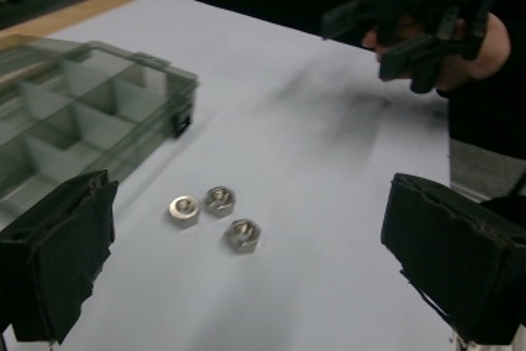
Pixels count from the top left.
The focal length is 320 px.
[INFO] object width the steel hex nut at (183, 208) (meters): 0.022
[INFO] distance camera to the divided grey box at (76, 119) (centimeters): 26.5
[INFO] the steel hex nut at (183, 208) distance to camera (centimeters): 24.3
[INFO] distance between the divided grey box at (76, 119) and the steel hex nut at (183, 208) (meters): 0.119
